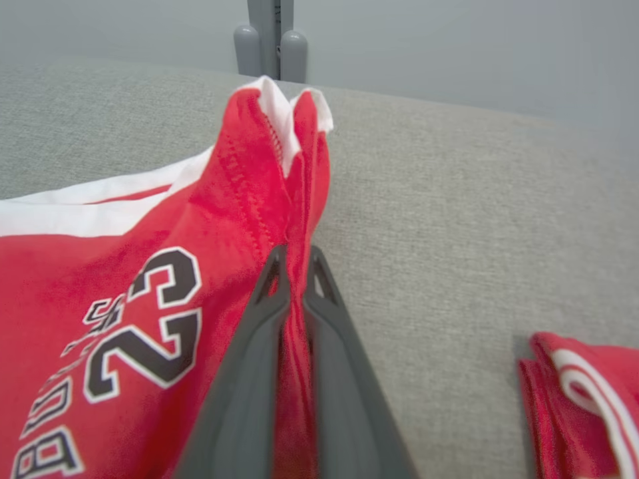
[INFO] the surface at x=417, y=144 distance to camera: 21 centimeters.
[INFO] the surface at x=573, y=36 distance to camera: 40 centimeters.
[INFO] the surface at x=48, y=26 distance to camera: 49 centimeters.
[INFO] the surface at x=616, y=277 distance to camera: 17 centimeters.
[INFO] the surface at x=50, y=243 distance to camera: 13 centimeters.
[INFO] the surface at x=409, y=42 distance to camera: 44 centimeters.
